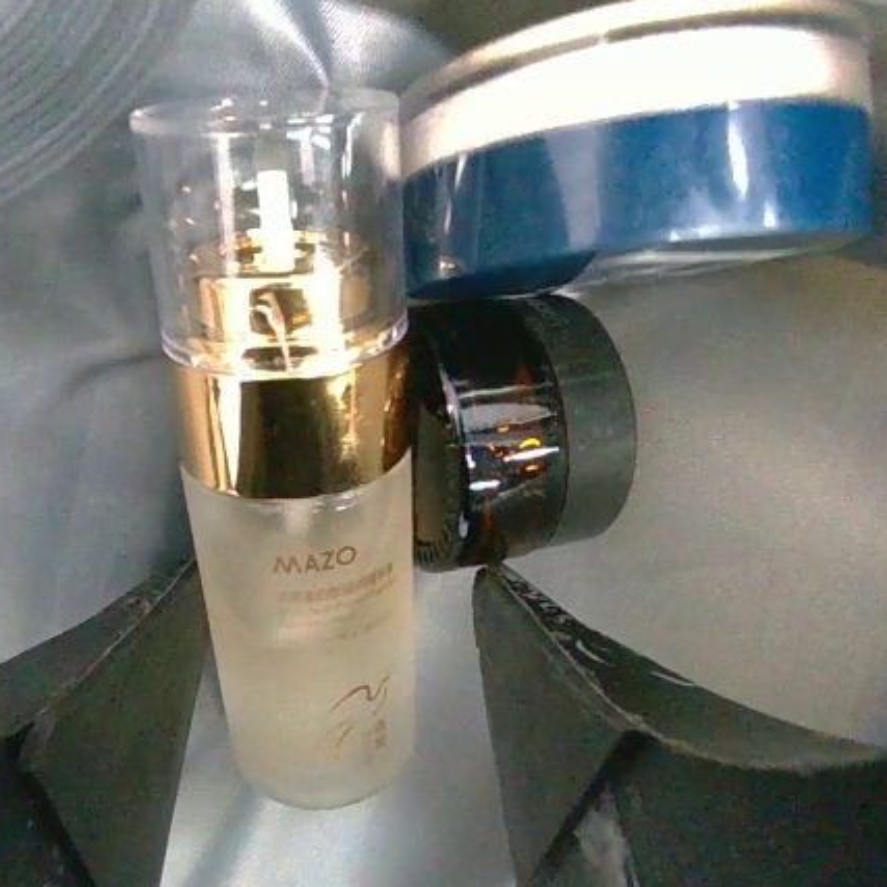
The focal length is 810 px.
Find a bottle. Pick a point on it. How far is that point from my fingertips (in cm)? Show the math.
Where the fingertips would meet: pixel (335, 576), depth ≈ 14.9 cm
Bottle: pixel (271, 194), depth ≈ 9.6 cm
Ahead = object depth - fingertip depth = 9.6 - 14.9 = -5.3 cm
Right of the fingertips ≈ -0.7 cm
Down from the fingertips ≈ -5.2 cm
Distance = √(ahead² + right² + down²) = √((-5.3)² + (-0.7)² + (-5.2)²) = 7.5 cm
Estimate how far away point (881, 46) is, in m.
0.095
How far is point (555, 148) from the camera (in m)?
0.092
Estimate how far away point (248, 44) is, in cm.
11.1
